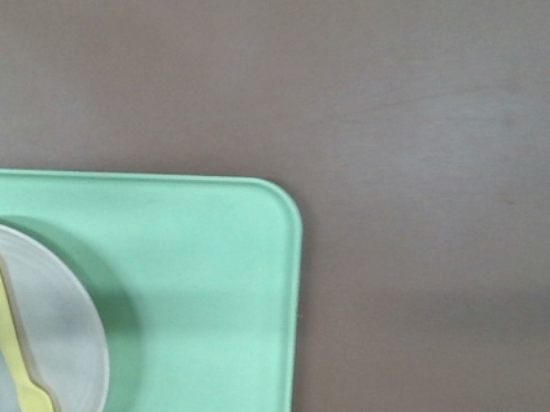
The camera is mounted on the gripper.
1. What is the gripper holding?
Nothing; no gripper is visible.
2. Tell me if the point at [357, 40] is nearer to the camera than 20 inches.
yes
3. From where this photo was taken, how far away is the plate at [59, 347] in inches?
approx. 13.6 inches
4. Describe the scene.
A light green tray with rounded corners lies on a plain brownish surface. At the left edge, partly cut off, is a round, pale grey dish with a yellow utensil on it. The rest of the surface is empty.
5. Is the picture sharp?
No, it's a bit soft and grainy.
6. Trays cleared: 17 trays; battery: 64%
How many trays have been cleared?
17 trays
